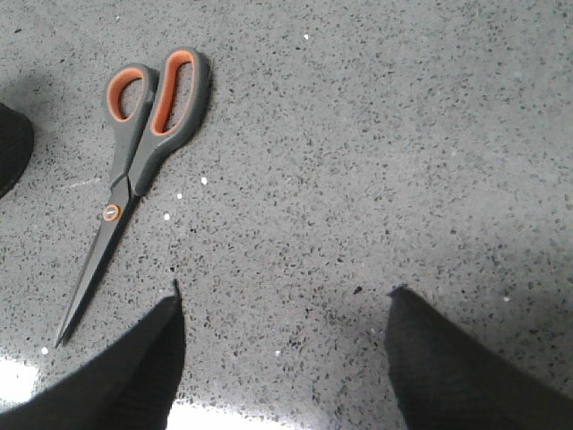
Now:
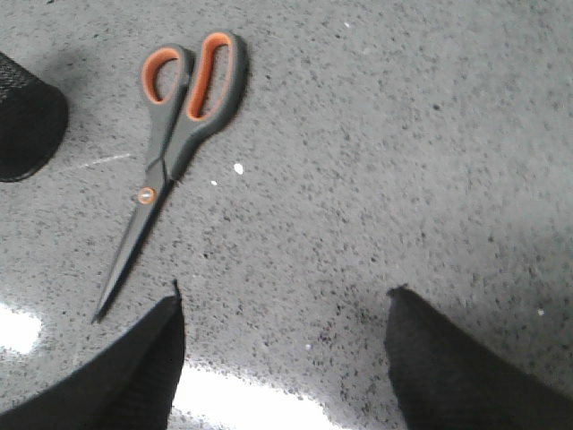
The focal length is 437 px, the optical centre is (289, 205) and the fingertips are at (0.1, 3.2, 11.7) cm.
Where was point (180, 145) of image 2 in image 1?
[144, 161]
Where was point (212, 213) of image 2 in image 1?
[178, 226]
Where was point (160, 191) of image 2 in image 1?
[125, 207]
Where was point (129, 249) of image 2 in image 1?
[94, 267]
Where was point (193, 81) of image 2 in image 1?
[157, 98]
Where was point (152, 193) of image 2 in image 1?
[117, 210]
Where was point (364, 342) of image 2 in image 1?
[334, 343]
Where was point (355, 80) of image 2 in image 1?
[316, 88]
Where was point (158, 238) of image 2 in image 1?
[123, 255]
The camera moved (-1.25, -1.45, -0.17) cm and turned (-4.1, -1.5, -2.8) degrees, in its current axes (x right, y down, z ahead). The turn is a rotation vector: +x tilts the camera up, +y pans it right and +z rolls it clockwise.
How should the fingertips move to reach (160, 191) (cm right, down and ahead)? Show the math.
Same point in image 1: (125, 207)
Lens distortion: small
Without the rotation = (125, 207) rotated by (4.1, 1.5, 2.8) degrees = (138, 168)
Parallax in y = 168 − 191 = -23 px
Pixels from centre = 168 − 205 = -37 px
Depth = (focal length × move down − pixels from centre × move ahead) / parallax = (437 × (-1.45) − (-37) × (-0.17)) / (-23) = (-633.65 − 6.29) / (-23) = -639.94 / (-23) = 27.8 cm
Right of the camera = (x − centre x) × depth / focal length = (160 − 289) × 27.8 / 437 = -8.2 cm
Down from the camera = (y − centre y) × depth / focal length = (191 − 205) × 27.8 / 437 = -0.9 cm
From the fingertips = (right, down, depth) − fingertips = (-8.2, -0.9, 27.8) − (0.1, 3.2, 11.7) = (-8.3, -4.1, 16.1) cm
Between the fingers? no
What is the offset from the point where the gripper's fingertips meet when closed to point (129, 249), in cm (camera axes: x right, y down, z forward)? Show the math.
Same point in image 1: (94, 267)
Lens distortion: small
Without the rotation = (94, 267) rotated by (4.1, 1.5, 2.8) degrees = (107, 226)
Parallax in y = 226 − 249 = -23 px
Pixels from centre = 226 − 205 = 21 px
Depth = (focal length × move down − pixels from centre × move ahead) / parallax = (437 × (-1.45) − 21 × (-0.17)) / (-23) = (-633.65 − (-3.57)) / (-23) = -630.08 / (-23) = 27.4 cm
Right of the camera = (x − centre x) × depth / focal length = (129 − 289) × 27.4 / 437 = -10.0 cm
Down from the camera = (y − centre y) × depth / focal length = (249 − 205) × 27.4 / 437 = 2.8 cm
From the fingertips = (right, down, depth) − fingertips = (-10.0, 2.8, 27.4) − (0.1, 3.2, 11.7) = (-10.1, -0.4, 15.7) cm
Between the fingers? no
